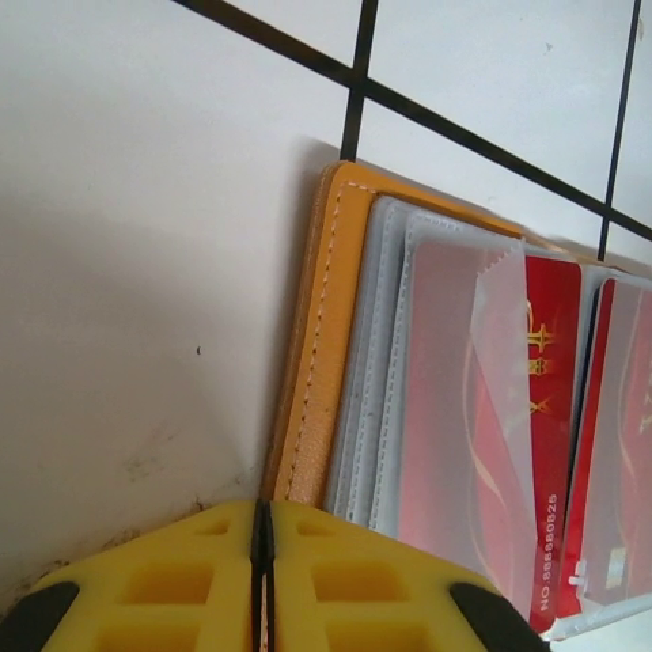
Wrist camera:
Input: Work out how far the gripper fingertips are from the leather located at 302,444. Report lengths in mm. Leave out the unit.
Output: 16
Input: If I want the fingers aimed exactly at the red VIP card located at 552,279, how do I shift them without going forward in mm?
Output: right by 62 and up by 31
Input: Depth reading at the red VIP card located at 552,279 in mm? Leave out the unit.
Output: 114
